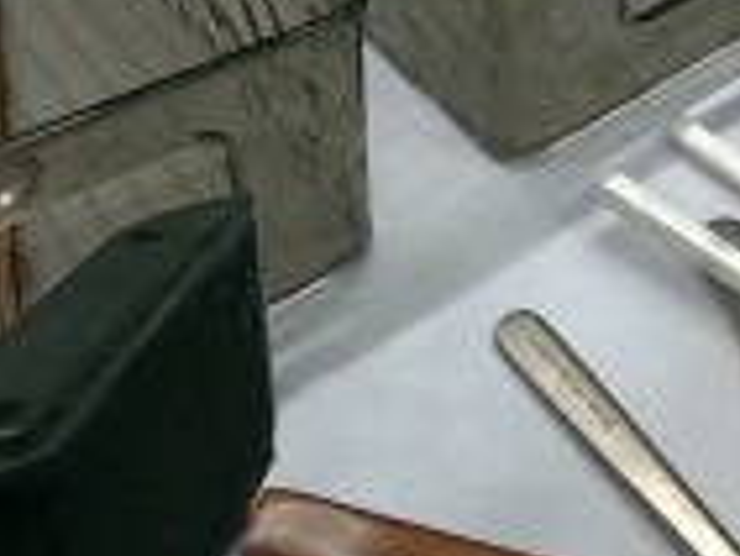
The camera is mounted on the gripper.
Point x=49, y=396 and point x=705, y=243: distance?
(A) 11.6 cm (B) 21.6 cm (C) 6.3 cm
B
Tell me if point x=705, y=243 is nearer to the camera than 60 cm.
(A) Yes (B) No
A
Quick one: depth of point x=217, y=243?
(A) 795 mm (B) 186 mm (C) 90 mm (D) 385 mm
C
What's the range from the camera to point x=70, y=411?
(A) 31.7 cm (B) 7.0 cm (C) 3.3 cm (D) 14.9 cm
B
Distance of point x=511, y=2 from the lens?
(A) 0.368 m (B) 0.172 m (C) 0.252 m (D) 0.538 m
C
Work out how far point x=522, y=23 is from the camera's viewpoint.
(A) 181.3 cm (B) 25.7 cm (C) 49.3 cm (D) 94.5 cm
B
